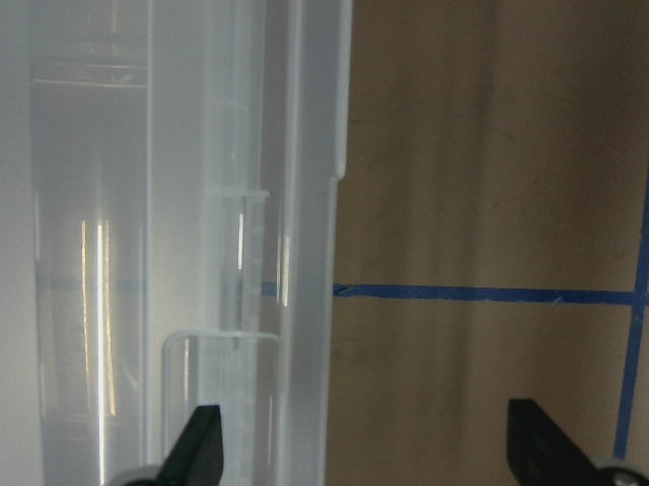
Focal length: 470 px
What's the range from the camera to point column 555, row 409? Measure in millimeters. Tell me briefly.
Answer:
The camera is separated from point column 555, row 409 by 352 millimeters.
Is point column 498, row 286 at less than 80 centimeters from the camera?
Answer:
Yes.
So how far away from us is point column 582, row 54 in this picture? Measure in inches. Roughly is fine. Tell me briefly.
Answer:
Along the camera's viewing axis, point column 582, row 54 is 13 inches out.
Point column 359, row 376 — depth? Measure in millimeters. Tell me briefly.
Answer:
In this image, the depth of point column 359, row 376 is roughly 344 millimeters.
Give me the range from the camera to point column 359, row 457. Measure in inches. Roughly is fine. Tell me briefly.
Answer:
Along the camera's viewing axis, point column 359, row 457 is 14 inches out.
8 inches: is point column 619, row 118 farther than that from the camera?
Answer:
Yes.
